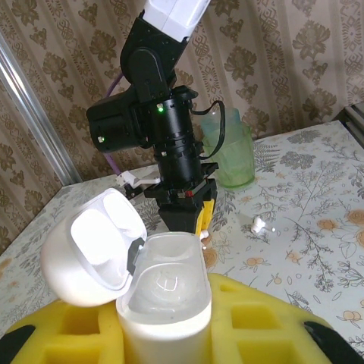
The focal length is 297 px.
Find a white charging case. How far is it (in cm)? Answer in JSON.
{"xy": [165, 299], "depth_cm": 6.2}
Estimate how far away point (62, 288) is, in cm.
5.8
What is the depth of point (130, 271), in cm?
6.8
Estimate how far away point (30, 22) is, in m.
0.678
